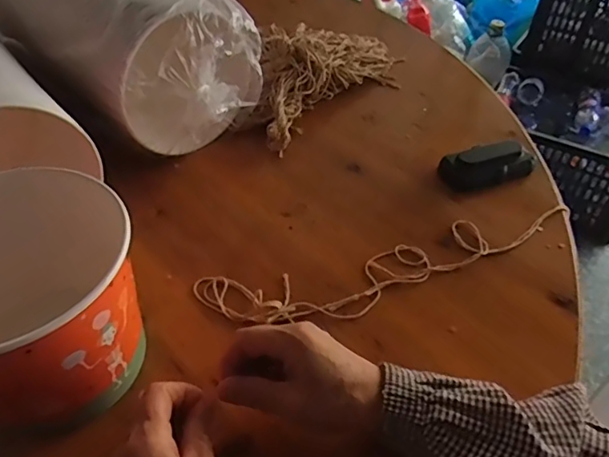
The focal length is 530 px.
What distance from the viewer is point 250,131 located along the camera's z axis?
651mm

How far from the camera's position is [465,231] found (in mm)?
534

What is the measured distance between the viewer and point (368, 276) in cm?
49.5

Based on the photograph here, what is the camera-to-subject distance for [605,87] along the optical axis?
1635 millimetres

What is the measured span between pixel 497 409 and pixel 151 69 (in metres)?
0.421

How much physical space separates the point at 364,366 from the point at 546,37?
161.6 cm

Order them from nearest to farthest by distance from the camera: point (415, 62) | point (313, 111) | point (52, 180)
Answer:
point (52, 180)
point (313, 111)
point (415, 62)

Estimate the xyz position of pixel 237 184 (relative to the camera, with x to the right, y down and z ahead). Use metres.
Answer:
(-0.076, -0.049, 0.593)

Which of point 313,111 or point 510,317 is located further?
point 313,111

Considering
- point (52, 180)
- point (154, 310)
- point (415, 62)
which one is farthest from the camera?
point (415, 62)

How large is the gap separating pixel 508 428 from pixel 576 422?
0.159ft

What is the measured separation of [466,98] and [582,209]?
3.424ft

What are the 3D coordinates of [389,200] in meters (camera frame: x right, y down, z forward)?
(0.092, -0.031, 0.567)

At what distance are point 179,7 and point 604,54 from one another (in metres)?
1.535

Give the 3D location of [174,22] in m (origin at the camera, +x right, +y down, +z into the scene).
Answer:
(-0.124, -0.195, 0.499)

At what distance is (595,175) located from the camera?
4.773 feet

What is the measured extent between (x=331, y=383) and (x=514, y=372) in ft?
0.594

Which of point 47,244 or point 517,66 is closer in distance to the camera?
point 47,244

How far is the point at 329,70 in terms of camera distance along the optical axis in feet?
2.251

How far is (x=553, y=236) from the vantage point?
53.1cm

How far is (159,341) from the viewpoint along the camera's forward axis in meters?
0.448

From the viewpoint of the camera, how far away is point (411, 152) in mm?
629

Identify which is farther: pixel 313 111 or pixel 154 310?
pixel 313 111
